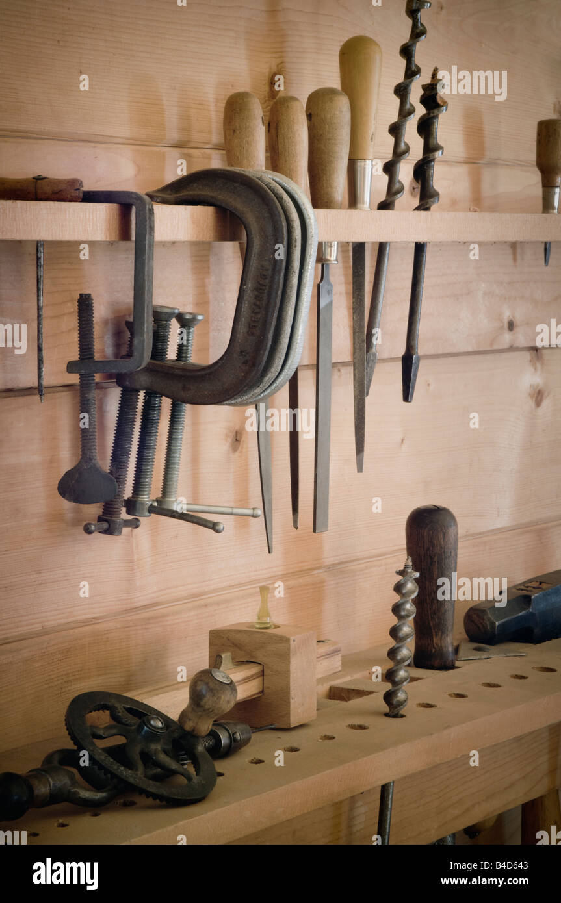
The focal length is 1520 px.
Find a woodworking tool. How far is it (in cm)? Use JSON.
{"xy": [252, 160], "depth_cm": 99.8}
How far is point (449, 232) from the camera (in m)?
1.056
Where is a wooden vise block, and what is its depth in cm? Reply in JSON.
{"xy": [273, 671], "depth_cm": 101.4}
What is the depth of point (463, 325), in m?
1.244
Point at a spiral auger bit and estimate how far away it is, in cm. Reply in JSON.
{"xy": [426, 203], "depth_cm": 108.6}
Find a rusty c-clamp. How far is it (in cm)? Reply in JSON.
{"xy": [249, 292], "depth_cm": 93.0}
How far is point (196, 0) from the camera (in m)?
1.031
